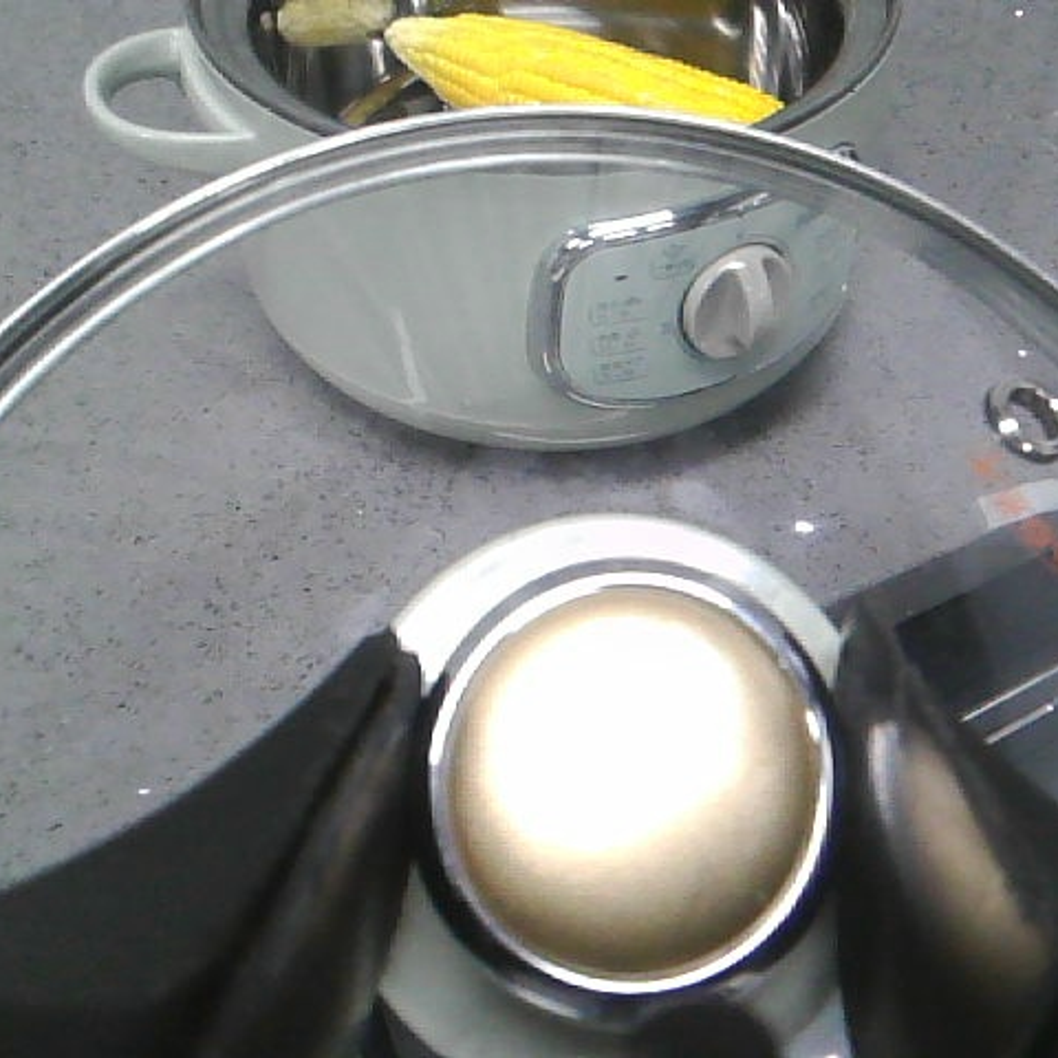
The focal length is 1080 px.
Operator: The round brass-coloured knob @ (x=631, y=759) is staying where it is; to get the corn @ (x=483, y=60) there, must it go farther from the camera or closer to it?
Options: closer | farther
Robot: closer
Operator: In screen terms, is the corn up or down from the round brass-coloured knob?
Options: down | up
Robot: up
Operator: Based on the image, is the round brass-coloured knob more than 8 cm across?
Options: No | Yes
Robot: No
